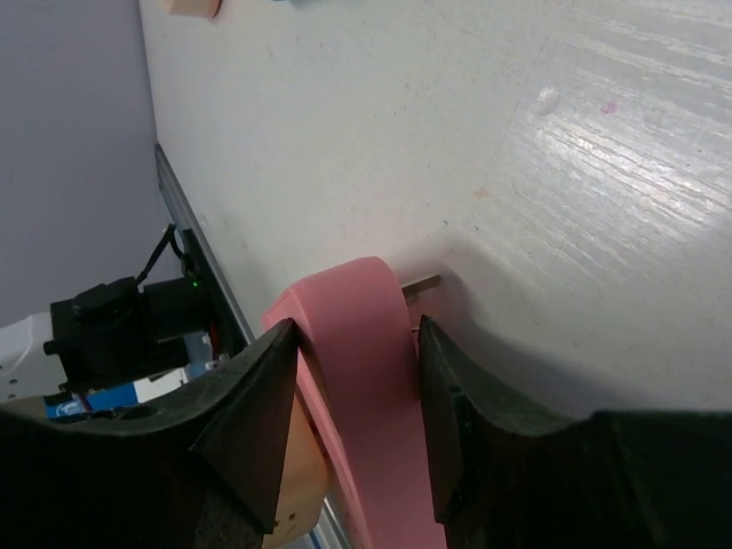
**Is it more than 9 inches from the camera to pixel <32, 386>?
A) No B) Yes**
B)

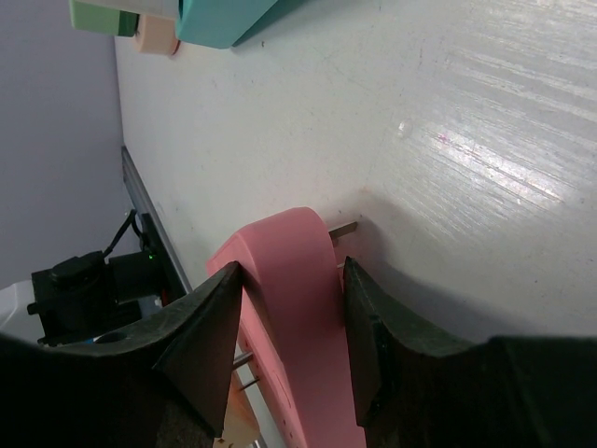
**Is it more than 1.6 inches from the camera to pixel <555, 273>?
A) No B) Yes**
B)

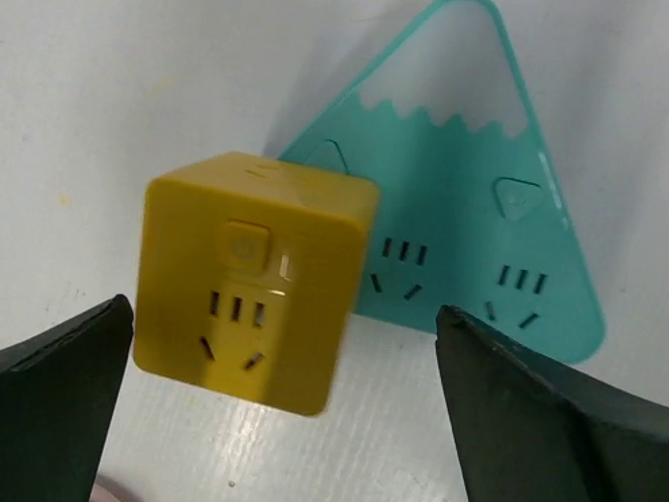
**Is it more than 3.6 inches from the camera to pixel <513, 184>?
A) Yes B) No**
A)

